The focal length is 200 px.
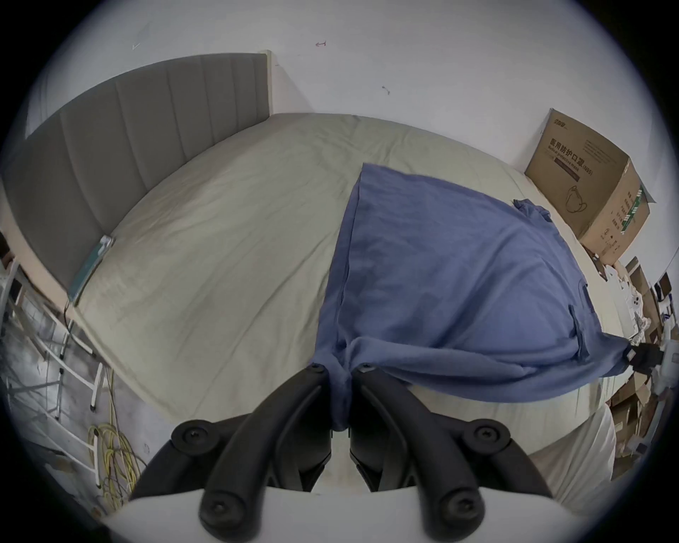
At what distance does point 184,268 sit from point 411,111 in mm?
1089

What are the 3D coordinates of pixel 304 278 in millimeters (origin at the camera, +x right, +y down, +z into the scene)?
(-38, 6, 217)

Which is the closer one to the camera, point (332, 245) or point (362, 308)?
point (362, 308)

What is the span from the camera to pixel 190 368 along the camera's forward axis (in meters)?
0.144

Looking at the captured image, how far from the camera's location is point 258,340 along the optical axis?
0.561ft

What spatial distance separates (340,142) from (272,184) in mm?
290

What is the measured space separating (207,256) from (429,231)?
0.308 m

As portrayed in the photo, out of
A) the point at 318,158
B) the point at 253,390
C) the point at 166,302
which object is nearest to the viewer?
the point at 253,390

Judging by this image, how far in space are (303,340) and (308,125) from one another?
0.749 meters

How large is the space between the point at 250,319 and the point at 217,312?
4.1cm

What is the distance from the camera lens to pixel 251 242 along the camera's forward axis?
24.4 cm

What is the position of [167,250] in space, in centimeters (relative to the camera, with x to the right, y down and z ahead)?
(-25.7, -3.2, 22.6)

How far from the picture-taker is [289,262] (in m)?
0.228

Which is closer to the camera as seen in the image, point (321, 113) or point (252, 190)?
point (252, 190)

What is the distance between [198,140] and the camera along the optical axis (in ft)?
1.459

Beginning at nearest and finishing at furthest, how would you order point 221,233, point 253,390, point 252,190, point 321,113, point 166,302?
point 253,390, point 166,302, point 221,233, point 252,190, point 321,113

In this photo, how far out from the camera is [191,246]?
23.3cm

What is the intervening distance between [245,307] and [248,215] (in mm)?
156

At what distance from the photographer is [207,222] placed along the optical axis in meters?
0.265

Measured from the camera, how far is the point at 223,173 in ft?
1.197

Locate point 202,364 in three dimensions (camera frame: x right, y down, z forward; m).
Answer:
(-0.130, 0.087, 0.149)

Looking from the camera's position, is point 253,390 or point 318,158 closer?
point 253,390

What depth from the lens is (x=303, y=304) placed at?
19.8cm
